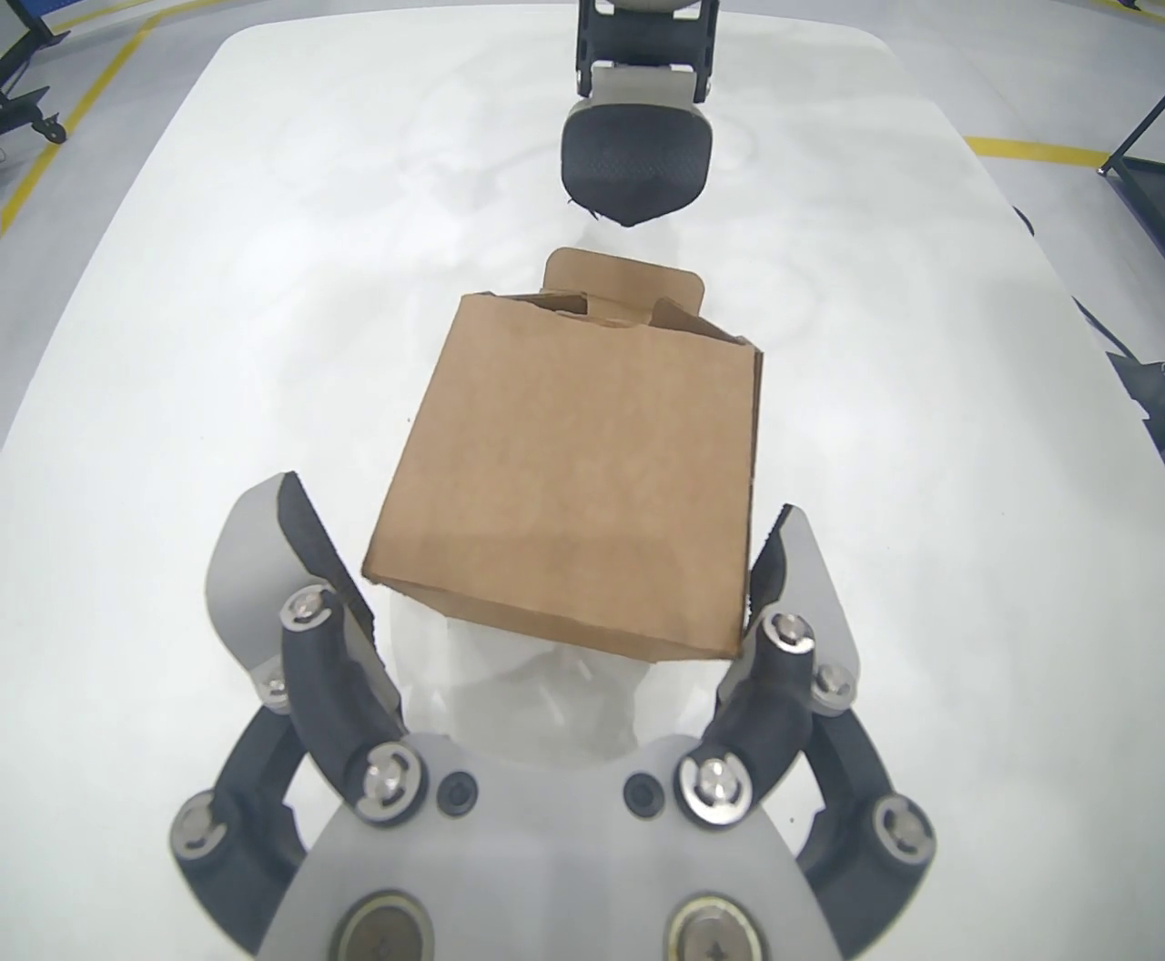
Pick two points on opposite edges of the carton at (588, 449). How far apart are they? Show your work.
Real size ~ 8.4 cm
Opposite edges: (418, 411), (753, 486)
Size in pixels = sqrt((753 - 418)**2 + (486 - 411)**2) = 343 px
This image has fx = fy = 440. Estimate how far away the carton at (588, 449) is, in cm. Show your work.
Depth = focal length * real size / size in pixels = 440 * 8.4 / 343 = 10.8 cm
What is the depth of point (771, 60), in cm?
33.0
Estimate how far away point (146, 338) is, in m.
0.21
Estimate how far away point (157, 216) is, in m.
0.25
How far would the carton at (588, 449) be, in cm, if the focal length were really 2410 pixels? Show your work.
Depth = focal length * real size / size in pixels = 2410 * 8.4 / 343 = 59.0 cm
